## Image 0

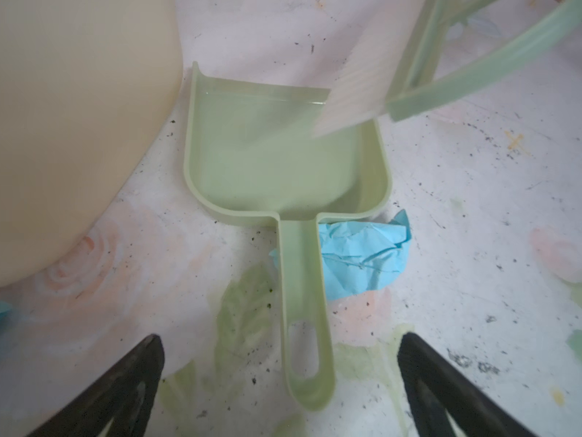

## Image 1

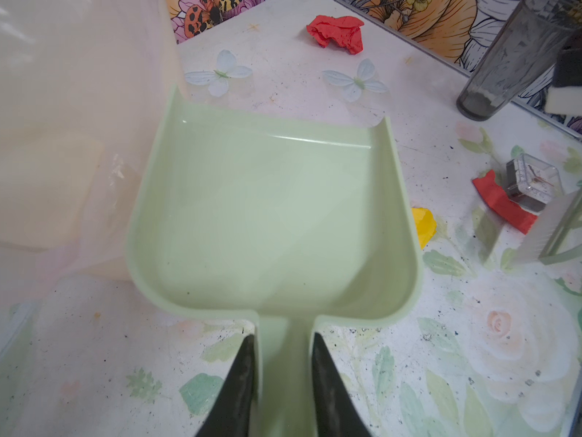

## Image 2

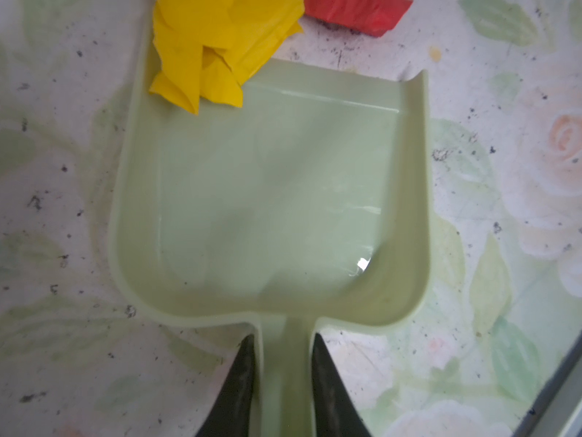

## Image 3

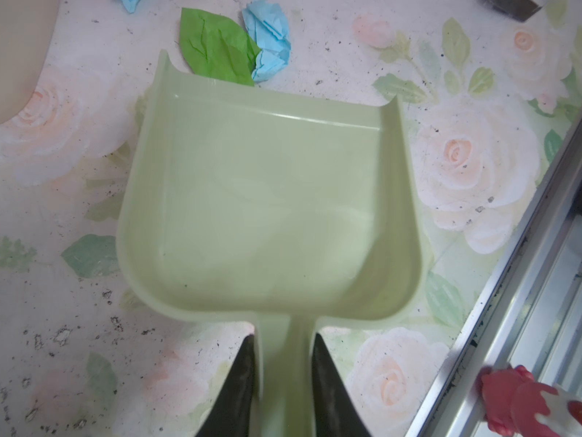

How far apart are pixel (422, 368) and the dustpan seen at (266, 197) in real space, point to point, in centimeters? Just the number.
19

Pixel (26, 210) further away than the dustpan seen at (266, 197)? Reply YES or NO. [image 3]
YES

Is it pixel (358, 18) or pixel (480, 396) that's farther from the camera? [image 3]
pixel (358, 18)

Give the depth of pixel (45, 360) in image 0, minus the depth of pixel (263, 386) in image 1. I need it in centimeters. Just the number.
3

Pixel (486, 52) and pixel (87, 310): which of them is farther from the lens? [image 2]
pixel (486, 52)

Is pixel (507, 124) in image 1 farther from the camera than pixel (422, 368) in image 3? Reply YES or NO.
YES

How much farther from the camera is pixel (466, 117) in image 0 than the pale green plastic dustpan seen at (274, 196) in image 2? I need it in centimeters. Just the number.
10

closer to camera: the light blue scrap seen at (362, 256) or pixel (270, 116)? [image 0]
light blue scrap seen at (362, 256)

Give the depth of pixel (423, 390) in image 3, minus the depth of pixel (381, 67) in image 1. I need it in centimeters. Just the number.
-25

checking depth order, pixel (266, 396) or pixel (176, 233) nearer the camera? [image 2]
pixel (266, 396)

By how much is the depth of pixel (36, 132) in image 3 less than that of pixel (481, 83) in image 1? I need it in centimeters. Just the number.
18

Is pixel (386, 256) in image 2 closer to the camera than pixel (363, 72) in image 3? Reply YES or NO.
YES

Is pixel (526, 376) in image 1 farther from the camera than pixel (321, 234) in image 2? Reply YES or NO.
YES

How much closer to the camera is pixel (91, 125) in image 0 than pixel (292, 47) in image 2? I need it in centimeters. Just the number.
2

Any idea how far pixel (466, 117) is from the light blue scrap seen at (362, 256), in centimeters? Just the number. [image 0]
17

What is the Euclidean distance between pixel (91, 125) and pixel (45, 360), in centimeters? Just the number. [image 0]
10

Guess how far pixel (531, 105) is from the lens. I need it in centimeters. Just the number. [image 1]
49

